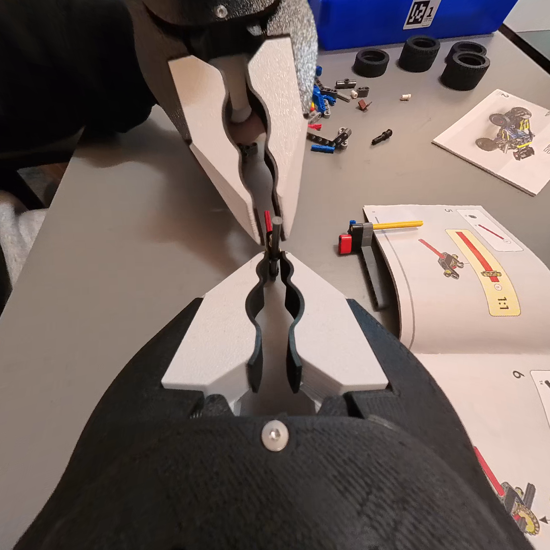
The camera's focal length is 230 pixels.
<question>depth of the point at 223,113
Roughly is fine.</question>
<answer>12 centimeters.</answer>
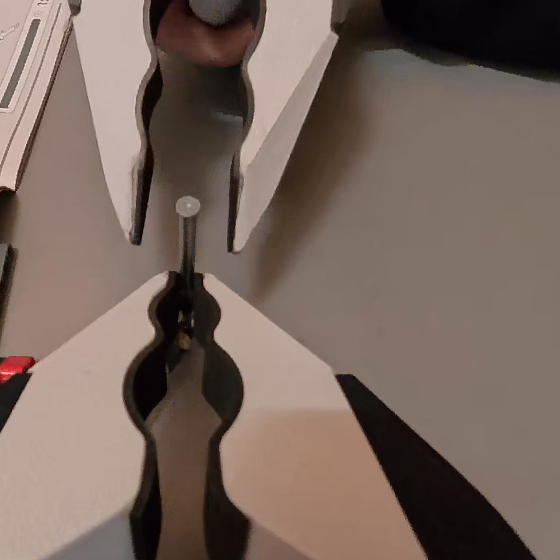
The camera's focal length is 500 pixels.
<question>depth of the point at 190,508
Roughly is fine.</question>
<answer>15 centimeters.</answer>
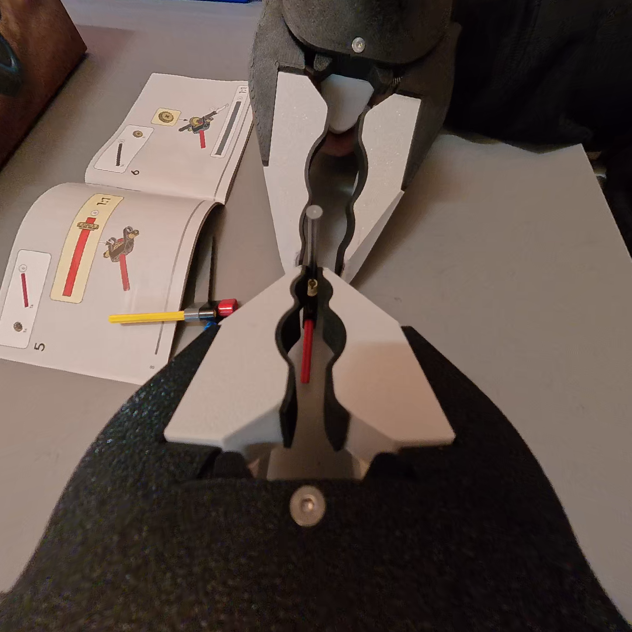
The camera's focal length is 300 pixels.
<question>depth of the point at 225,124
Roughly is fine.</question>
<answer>23 centimeters.</answer>
